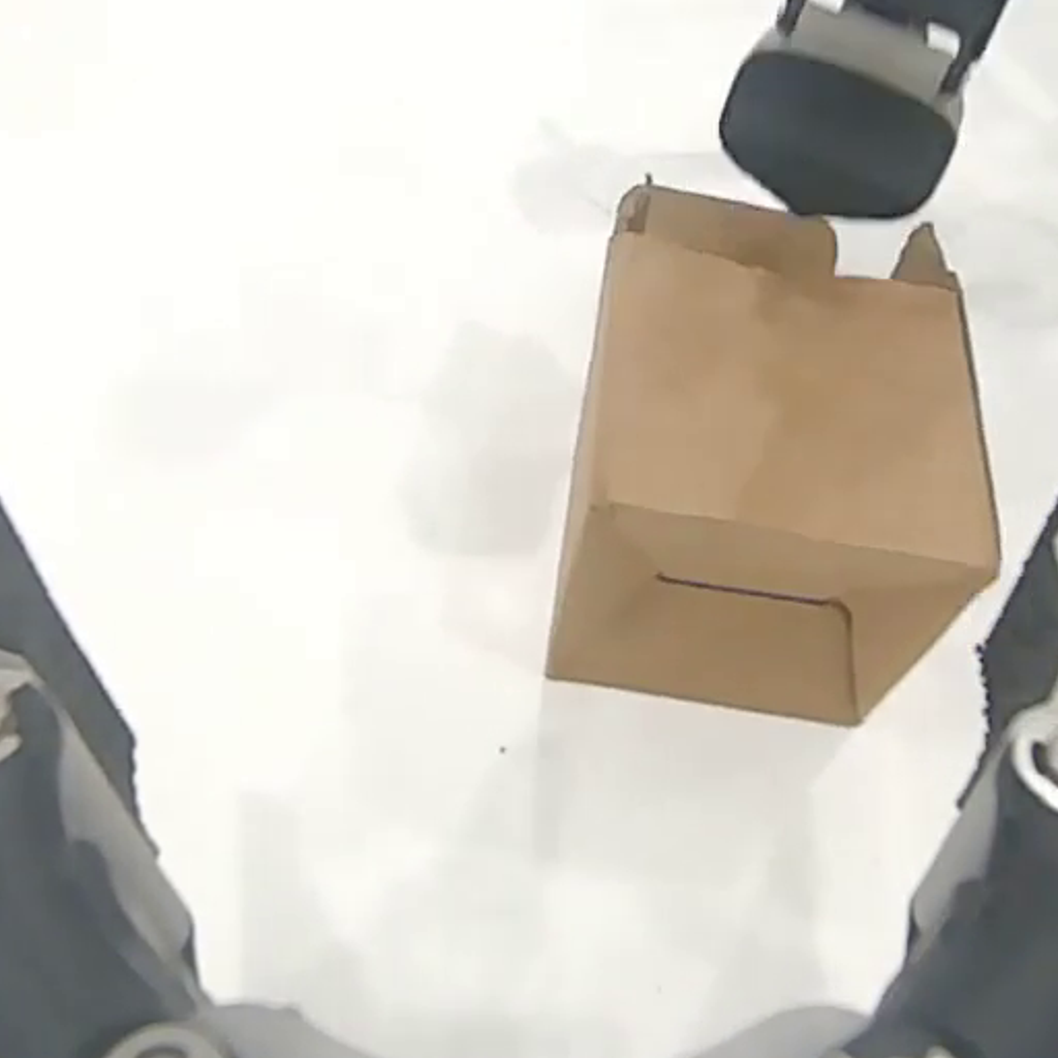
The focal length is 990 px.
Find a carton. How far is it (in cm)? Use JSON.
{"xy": [769, 455], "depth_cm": 19.5}
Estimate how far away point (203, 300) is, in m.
0.32
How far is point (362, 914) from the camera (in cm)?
20.7
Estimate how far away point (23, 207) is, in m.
0.33
